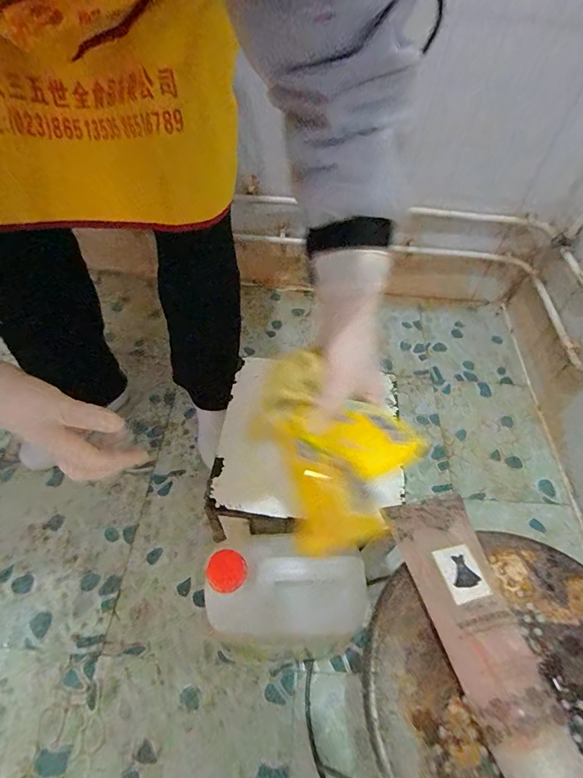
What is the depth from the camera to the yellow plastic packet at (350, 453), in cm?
32.5
